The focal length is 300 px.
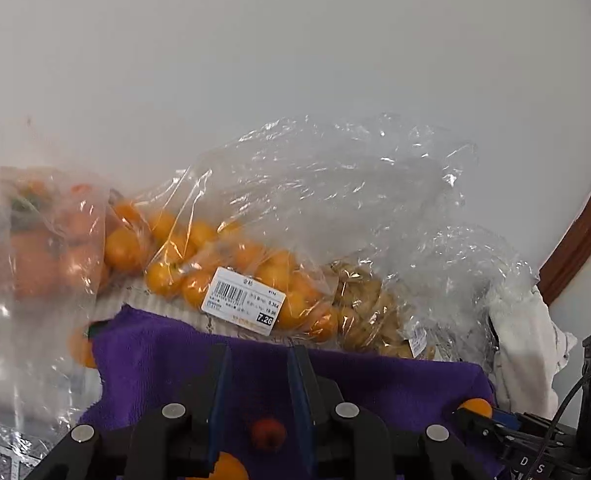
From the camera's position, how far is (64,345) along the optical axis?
0.128m

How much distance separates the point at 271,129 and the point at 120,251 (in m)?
0.153

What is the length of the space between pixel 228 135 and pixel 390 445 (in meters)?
0.231

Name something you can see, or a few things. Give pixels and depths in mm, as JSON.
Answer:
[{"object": "kumquat", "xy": [477, 407], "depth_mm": 203}, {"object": "cloth", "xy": [386, 383], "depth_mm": 220}, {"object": "small red fruit", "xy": [269, 433], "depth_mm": 159}]

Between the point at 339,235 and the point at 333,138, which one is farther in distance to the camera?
the point at 339,235

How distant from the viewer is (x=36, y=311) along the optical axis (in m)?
0.126

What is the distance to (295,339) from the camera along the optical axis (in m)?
0.235

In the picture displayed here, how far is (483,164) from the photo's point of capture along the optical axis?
1.047 ft

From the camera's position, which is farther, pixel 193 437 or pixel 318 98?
pixel 318 98

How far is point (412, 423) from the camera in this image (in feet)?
0.702

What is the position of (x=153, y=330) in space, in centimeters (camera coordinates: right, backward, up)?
(-8.3, -15.8, -5.3)

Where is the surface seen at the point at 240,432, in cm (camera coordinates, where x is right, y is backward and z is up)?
(-3.1, -15.6, -11.8)

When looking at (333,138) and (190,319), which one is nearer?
(190,319)

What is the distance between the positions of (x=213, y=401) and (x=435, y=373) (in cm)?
23.5

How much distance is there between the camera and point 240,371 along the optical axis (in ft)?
0.565

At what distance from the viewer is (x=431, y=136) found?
0.943ft

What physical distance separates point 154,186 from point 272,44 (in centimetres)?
15.7

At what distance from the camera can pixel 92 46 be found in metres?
0.170
